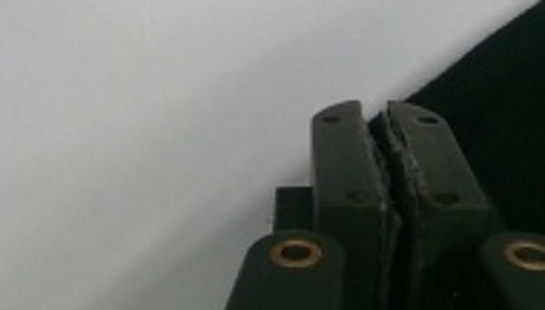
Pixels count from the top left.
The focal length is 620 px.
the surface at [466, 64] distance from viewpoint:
0.186 m
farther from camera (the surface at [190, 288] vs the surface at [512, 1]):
the surface at [512, 1]
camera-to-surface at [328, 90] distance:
0.187 m
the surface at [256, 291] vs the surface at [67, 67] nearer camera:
the surface at [256, 291]
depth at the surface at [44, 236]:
0.176 m
